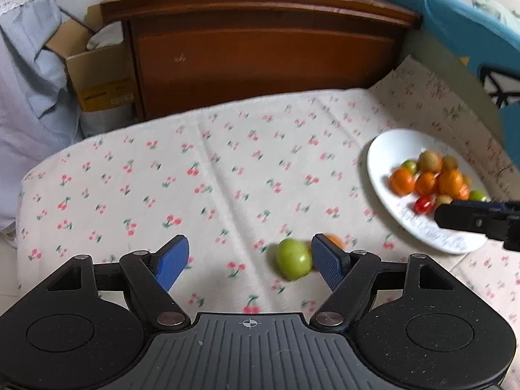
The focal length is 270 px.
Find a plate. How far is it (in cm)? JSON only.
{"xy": [381, 155], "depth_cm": 31.6}
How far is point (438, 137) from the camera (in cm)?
35.1
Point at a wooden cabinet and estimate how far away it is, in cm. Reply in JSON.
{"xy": [260, 61], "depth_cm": 36.8}
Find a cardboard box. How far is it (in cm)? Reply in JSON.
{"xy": [97, 76], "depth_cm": 42.4}
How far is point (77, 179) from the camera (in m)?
0.264
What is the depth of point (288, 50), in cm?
36.4
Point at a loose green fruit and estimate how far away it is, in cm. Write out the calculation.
Position in the image: (293, 259)
Opposite edges: (290, 238), (296, 280)
Span in pixels = √((296 − 290)² + (280 − 238)²) = 42 px
True span ≈ 3.5 cm
Depth = focal length × true span / span in pixels = 270 × 3.5 / 42 = 22.5 cm
